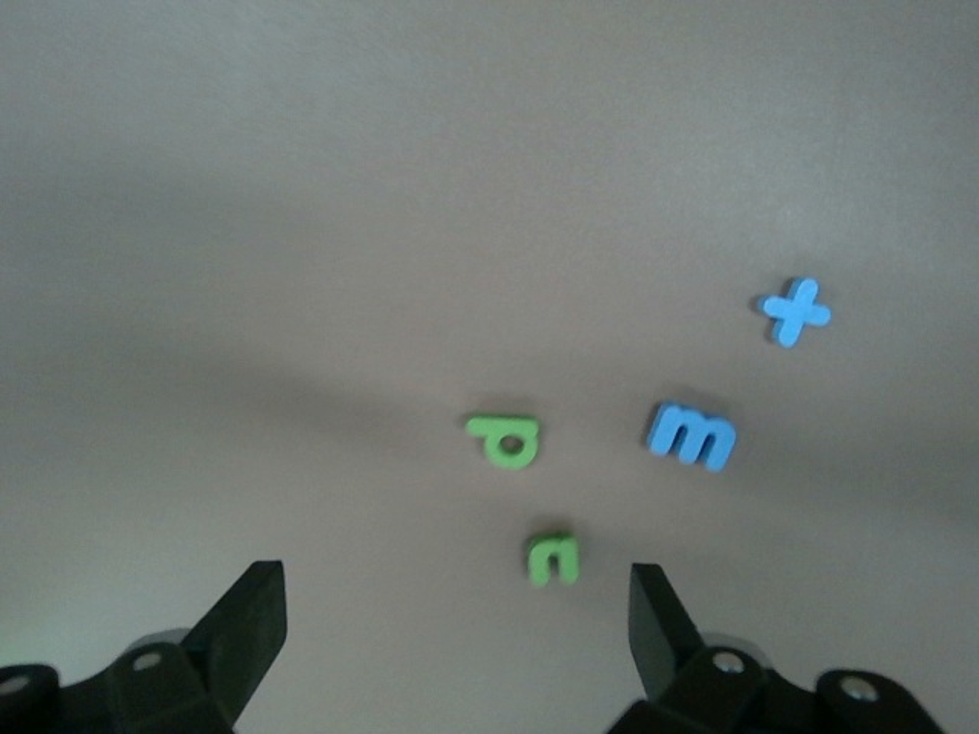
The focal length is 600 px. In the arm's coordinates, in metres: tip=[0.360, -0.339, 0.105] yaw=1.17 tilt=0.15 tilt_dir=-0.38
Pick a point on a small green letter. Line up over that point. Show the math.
Small green letter: at (497, 431)
Going straight down, the gripper lands at: (471, 445)
Gap right in the image ≈ 0.013 m
Gap up in the image ≈ 0.009 m
Image right, in the arm's axes = (cos(yaw), sin(yaw)) = (cos(1.17), sin(1.17)) = (0.390, 0.921)
Image up, in the arm's axes = (-sin(yaw), cos(yaw)) = (-0.921, 0.390)
Move = gap right × image right + gap up × image up = 0.013 × (0.390, 0.921) + 0.009 × (-0.921, 0.390) = (-0.003, 0.015) m
New position = tip + move = (0.360, -0.339) + (-0.003, 0.015) = (0.357, -0.324) m
Length of the move = √((-0.003)² + 0.015²) = 0.015 m
Lined up before the move (within 0.02 m)? 0.015 < 0.02, so yes
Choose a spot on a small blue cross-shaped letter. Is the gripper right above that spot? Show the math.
Small blue cross-shaped letter: at (793, 312)
Going straight down, the gripper lands at: (471, 445)
Gap right in the image ≈ 0.141 m
Gap up in the image ≈ 0.061 m
Image right, in the arm's axes = (cos(yaw), sin(yaw)) = (cos(1.17), sin(1.17)) = (0.390, 0.921)
Image up, in the arm's axes = (-sin(yaw), cos(yaw)) = (-0.921, 0.390)
Move = gap right × image right + gap up × image up = 0.141 × (0.390, 0.921) + 0.061 × (-0.921, 0.390) = (-0.001, 0.154) m
New position = tip + move = (0.360, -0.339) + (-0.001, 0.154) = (0.359, -0.185) m
Length of the move = √((-0.001)² + 0.154²) = 0.154 m
Lined up (within 0.02 m)? 0.154 ≥ 0.02, so no
